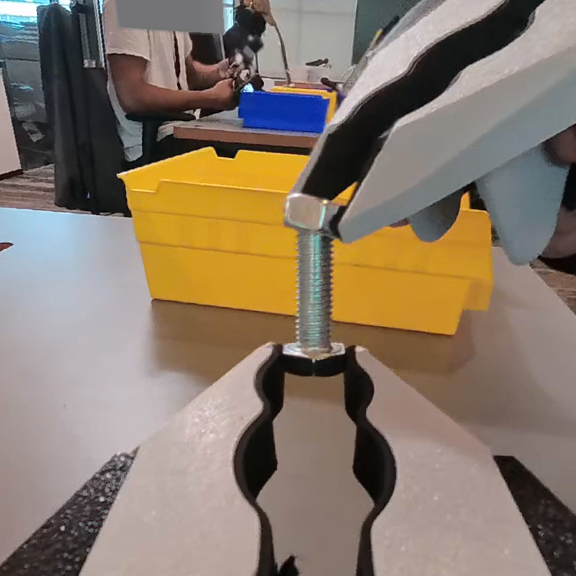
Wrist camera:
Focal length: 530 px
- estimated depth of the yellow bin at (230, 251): 44.7 cm
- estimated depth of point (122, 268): 56.6 cm
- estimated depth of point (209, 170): 61.1 cm
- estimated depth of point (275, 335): 42.4 cm
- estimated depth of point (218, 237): 44.4 cm
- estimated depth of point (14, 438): 28.3 cm
